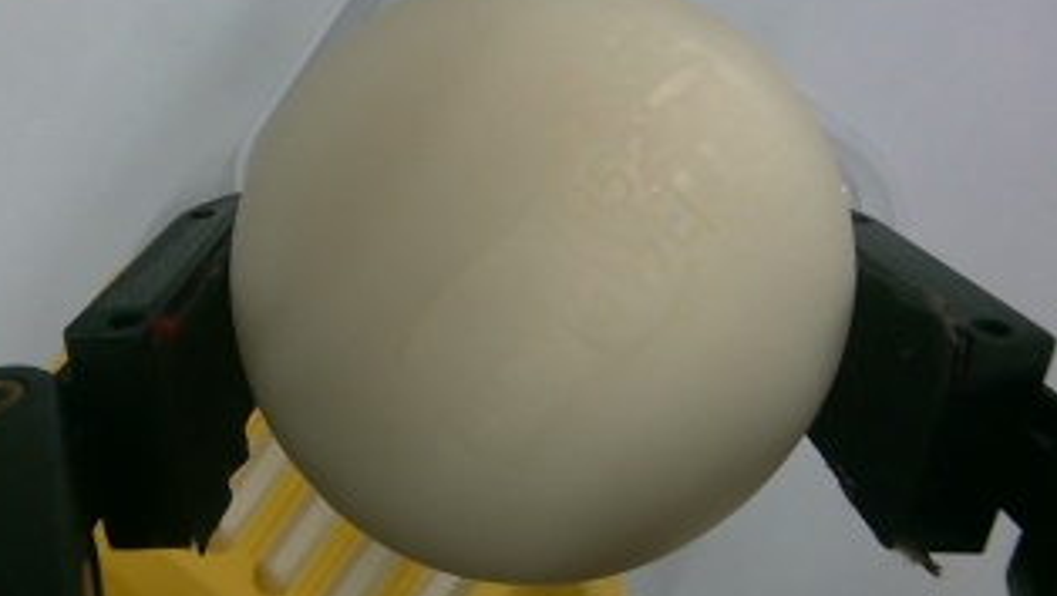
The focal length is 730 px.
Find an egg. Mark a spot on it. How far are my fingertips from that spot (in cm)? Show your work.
Where the fingertips would meet: pixel (513, 267), depth ≈ 11.4 cm
Egg: pixel (543, 237), depth ≈ 6.9 cm
Ahead = object depth - fingertip depth = 6.9 - 11.4 = -4.5 cm
Right of the fingertips ≈ -0.1 cm
Down from the fingertips ≈ -0.6 cm
Straight-line distance = √(ahead² + right² + down²) = √((-4.5)² + (-0.1)² + (-0.6)²) = 4.5 cm
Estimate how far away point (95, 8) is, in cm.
19.6
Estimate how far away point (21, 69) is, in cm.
19.9
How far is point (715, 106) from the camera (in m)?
0.071
